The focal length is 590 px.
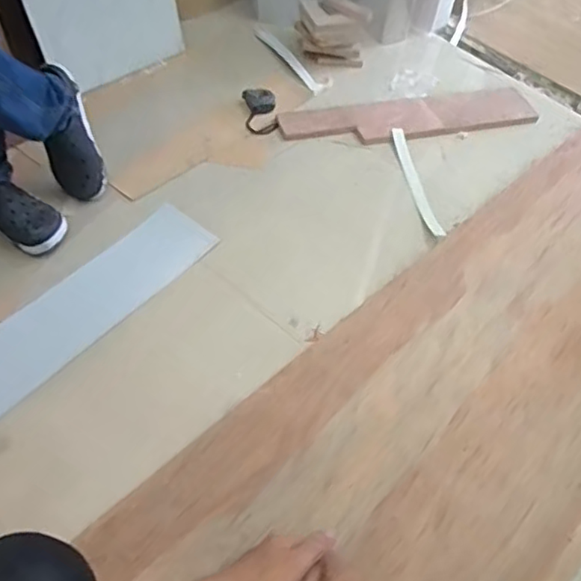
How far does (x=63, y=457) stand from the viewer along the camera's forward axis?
0.996 metres

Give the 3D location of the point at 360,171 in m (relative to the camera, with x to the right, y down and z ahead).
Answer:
(0.177, -0.297, 1.516)

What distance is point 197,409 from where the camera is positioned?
1.068 m

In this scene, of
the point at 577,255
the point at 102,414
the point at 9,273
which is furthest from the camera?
the point at 577,255

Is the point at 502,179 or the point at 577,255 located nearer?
the point at 577,255

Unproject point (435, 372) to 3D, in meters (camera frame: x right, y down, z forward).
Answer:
(0.283, 0.159, 1.129)

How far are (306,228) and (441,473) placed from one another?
64.0cm

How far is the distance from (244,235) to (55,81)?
0.483 m

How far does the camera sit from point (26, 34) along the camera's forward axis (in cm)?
142.7

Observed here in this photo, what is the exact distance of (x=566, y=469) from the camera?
101.2cm

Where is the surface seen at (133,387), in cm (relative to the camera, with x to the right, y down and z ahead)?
(-28.5, 17.8, 107.4)

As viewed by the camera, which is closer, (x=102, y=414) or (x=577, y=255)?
(x=102, y=414)

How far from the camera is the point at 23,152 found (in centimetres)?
144.7

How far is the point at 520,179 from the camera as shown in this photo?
152.8cm

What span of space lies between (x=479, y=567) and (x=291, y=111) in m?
1.219

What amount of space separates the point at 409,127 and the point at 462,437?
893 millimetres

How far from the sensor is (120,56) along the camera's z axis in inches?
66.21

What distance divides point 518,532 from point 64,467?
2.523 ft

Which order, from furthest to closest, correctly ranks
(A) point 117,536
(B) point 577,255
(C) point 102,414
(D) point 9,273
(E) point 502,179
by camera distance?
(E) point 502,179
(B) point 577,255
(D) point 9,273
(C) point 102,414
(A) point 117,536

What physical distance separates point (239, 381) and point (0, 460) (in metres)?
0.419

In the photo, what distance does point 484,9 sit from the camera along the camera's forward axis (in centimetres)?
207.2

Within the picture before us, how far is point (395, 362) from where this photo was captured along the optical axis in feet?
3.730

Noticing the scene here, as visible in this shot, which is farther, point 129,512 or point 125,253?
point 125,253
